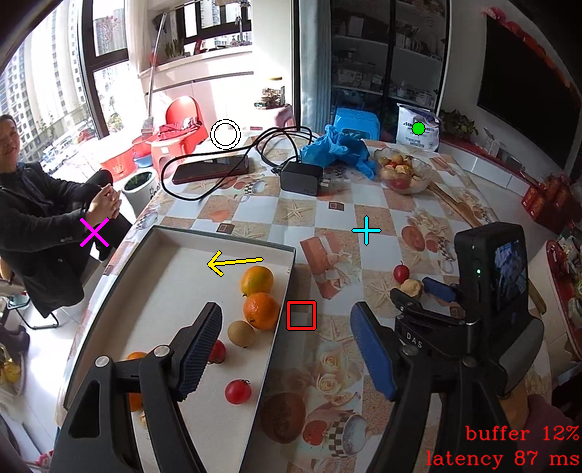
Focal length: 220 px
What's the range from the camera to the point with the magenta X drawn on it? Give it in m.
About 0.531 meters.
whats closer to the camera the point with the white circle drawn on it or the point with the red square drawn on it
The point with the red square drawn on it is nearer.
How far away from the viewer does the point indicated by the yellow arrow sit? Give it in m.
About 0.273 meters from the camera.
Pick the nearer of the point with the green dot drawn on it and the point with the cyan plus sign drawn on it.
It looks like the point with the cyan plus sign drawn on it is nearer.
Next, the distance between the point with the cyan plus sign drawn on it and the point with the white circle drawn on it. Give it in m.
They're about 0.484 meters apart.
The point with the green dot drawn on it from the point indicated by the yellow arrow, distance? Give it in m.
Around 1.661 meters, point to point.
